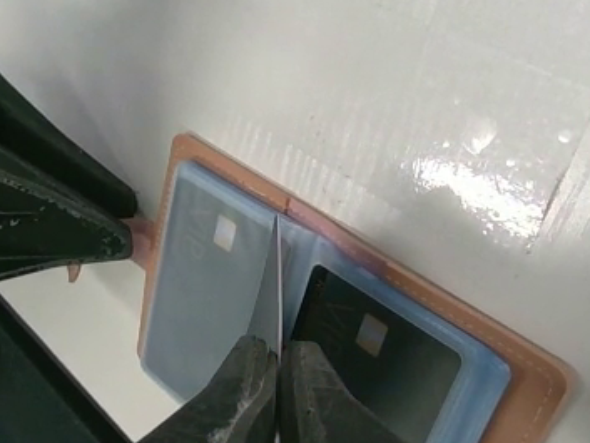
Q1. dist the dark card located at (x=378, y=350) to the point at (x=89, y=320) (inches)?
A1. About 6.8 inches

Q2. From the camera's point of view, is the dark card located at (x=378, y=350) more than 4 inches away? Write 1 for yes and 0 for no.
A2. 1

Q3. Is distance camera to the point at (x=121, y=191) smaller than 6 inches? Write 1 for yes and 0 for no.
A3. 0

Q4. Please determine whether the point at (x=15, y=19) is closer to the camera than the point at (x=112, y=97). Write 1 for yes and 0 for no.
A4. 0

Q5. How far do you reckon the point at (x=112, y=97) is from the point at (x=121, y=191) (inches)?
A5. About 1.6 inches

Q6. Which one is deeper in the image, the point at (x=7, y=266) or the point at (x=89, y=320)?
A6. The point at (x=89, y=320)

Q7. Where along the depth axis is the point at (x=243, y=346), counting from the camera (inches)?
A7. About 5.2 inches

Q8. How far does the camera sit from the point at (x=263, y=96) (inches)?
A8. About 8.6 inches

